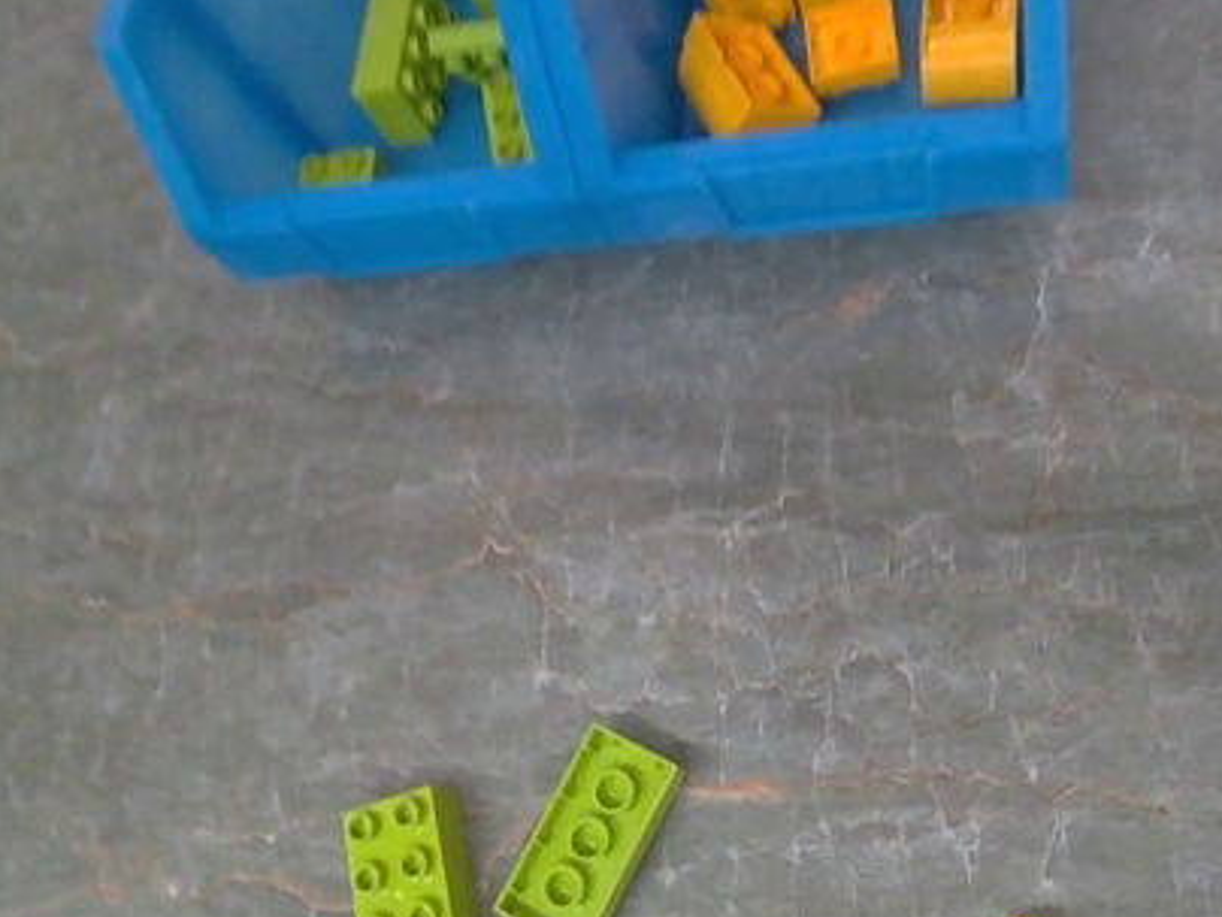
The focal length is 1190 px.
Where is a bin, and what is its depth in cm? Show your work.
Location: (624, 186)
Endpoints: (110, 71), (1069, 71)
Size in the image = 1069 - 110 = 959 px
True size ≈ 30.6 cm
Depth = focal length × true size / size in the image = 1190 × 30.6 / 959 = 38.0 cm
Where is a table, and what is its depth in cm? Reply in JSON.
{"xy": [806, 534], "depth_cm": 38.3}
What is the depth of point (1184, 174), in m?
0.39
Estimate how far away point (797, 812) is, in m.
0.35
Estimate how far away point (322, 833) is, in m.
0.39
